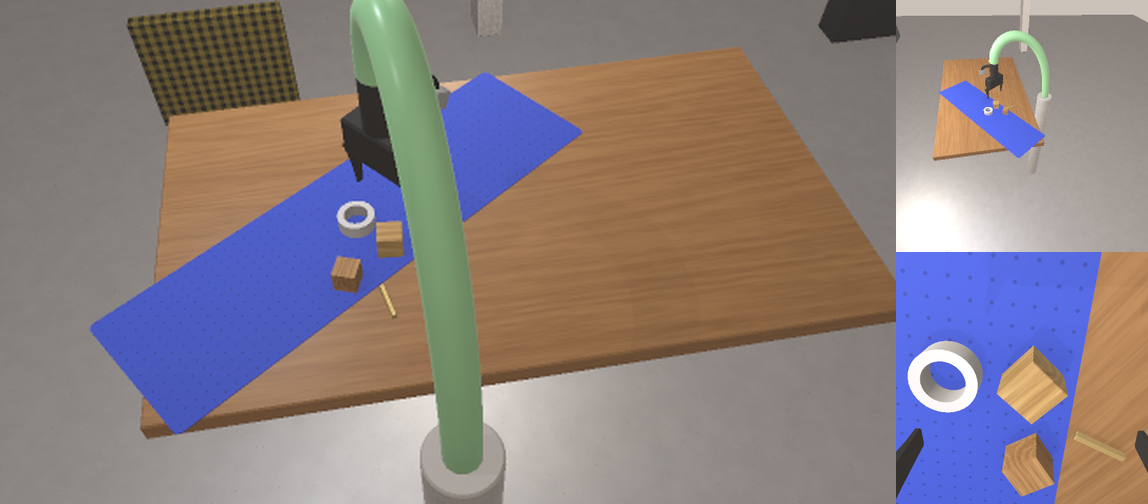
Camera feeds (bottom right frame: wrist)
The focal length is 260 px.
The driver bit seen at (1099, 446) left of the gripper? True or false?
false
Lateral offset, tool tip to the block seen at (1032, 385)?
0.2 cm to the right
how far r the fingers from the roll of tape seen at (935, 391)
about 10.6 cm
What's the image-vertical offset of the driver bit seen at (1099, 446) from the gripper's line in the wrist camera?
7.1 cm down
